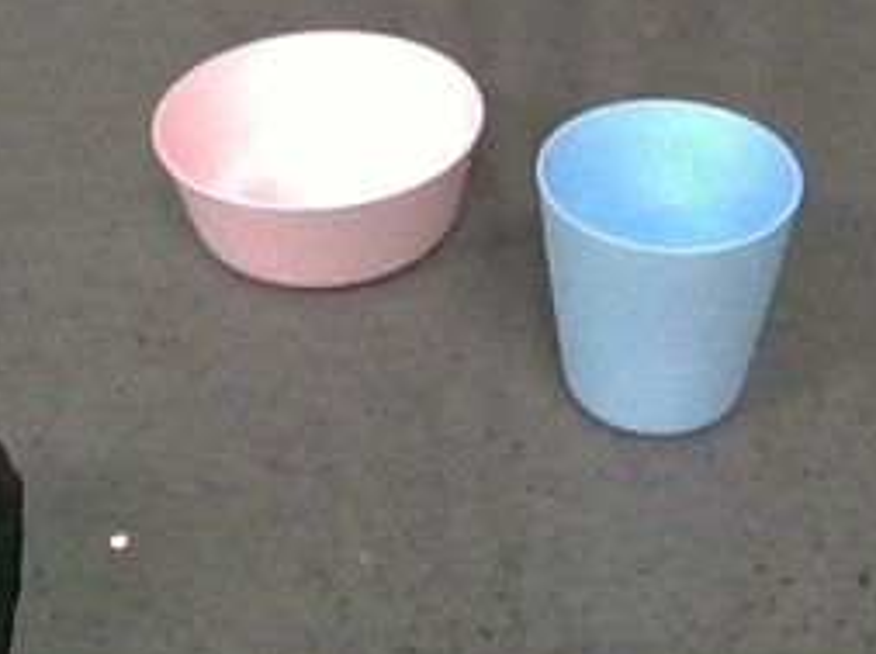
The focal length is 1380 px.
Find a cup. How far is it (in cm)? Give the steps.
Pixel: (666, 198)
Edge pixels: (669, 102), (669, 434)
Span in pixels = 434 − 102 = 332 px
Actual span ≈ 10.4 cm
Depth = focal length × actual span ÷ span in pixels = 1380 × 10.4 ÷ 332 = 43.2 cm
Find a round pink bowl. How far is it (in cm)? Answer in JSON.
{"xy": [313, 150], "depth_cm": 56.0}
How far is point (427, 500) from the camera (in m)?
0.409
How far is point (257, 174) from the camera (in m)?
0.549
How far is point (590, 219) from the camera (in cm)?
43.9
